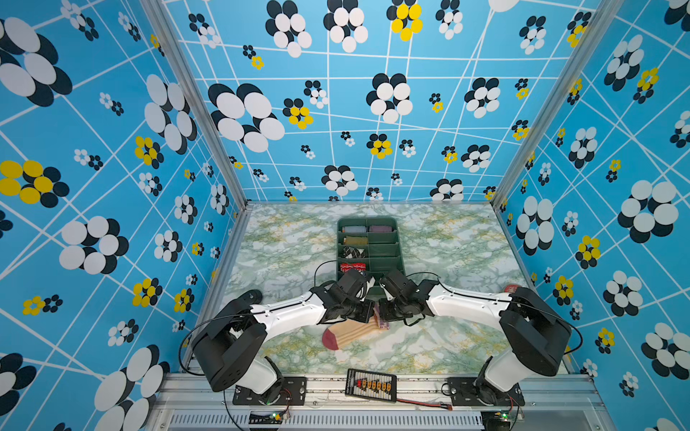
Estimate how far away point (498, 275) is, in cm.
98.7
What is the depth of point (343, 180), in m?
1.180
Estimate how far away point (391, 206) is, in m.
1.212
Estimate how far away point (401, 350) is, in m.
0.825
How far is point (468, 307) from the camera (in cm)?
53.9
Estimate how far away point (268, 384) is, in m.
0.623
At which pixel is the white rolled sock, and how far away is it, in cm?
(351, 228), 105.3 cm
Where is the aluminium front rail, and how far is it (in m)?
(418, 403), 0.727 m
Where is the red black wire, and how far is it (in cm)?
(449, 407), 72.1 cm
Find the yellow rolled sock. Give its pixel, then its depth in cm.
(350, 240), 101.0 cm
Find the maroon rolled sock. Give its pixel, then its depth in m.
(373, 228), 1.054 m
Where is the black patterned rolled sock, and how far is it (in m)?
(351, 253), 0.977 m
